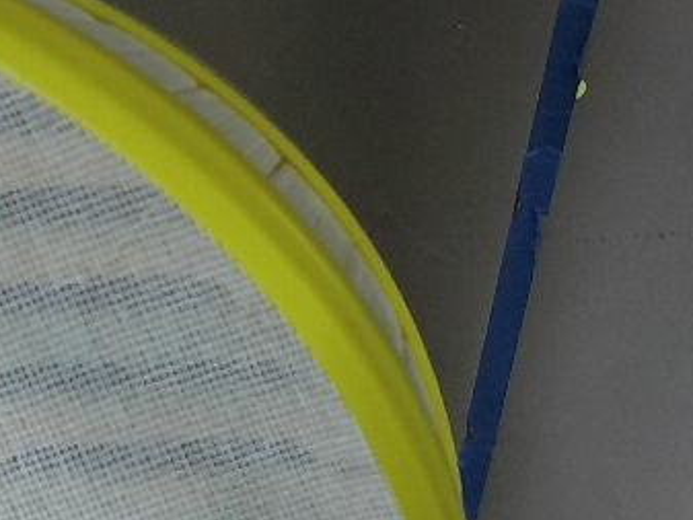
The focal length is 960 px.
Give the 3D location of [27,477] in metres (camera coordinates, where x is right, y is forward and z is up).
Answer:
(-0.060, 0.181, -0.041)

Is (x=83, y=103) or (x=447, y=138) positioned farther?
(x=447, y=138)

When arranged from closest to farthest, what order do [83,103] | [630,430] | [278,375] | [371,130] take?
[83,103] → [278,375] → [371,130] → [630,430]

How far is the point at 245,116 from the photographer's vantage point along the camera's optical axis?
0.142m

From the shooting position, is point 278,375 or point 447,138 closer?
point 278,375

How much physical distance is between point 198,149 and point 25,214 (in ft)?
0.195

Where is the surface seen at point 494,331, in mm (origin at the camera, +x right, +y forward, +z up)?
(43, 278, -21)

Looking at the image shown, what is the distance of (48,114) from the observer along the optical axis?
15.9 centimetres

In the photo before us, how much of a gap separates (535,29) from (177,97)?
0.521ft

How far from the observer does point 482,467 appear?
11.34 inches

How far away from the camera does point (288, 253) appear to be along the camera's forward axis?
0.121m

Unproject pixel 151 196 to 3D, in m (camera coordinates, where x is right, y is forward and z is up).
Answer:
(-0.032, 0.160, 0.010)

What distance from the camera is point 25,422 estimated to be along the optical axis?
0.178m

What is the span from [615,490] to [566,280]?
6.9 centimetres

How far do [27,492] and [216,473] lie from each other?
38mm

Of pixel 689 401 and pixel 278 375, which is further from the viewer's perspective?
pixel 689 401

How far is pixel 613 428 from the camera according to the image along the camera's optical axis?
0.936 ft

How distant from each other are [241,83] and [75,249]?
10.7cm

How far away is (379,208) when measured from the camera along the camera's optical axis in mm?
270

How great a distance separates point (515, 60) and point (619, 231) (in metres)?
0.057

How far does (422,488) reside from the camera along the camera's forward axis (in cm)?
12.9

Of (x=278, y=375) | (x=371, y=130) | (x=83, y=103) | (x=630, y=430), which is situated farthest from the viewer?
(x=630, y=430)

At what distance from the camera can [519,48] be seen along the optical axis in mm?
260
